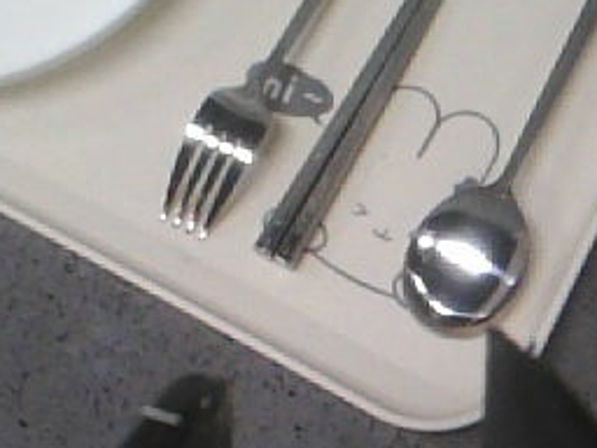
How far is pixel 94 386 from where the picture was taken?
1.179 ft

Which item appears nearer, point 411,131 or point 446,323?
point 446,323

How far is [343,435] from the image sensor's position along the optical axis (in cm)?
35.0

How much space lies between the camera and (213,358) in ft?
1.183

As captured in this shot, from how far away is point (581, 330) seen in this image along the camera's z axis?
35.6 cm

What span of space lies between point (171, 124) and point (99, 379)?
86mm

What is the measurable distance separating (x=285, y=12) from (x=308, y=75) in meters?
0.026

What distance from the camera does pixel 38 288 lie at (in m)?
0.371

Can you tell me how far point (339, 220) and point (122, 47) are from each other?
0.098 meters

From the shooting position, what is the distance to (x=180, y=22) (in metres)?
0.397

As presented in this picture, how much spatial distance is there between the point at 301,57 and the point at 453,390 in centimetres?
12.4

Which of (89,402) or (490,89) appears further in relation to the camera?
(490,89)

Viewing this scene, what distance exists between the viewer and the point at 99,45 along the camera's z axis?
39.6 centimetres

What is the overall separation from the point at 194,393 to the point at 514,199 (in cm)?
25.7

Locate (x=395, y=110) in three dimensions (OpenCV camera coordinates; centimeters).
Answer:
(3.2, -3.8, 38.2)

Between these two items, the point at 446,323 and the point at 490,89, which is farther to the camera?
the point at 490,89

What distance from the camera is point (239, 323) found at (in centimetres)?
35.9

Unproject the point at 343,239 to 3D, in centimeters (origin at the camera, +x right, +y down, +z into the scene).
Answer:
(1.5, 0.5, 36.9)

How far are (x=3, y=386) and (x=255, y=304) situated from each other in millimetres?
80

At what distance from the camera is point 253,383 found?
1.172 ft

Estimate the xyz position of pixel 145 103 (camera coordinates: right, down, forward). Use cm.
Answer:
(-5.2, -4.1, 38.8)
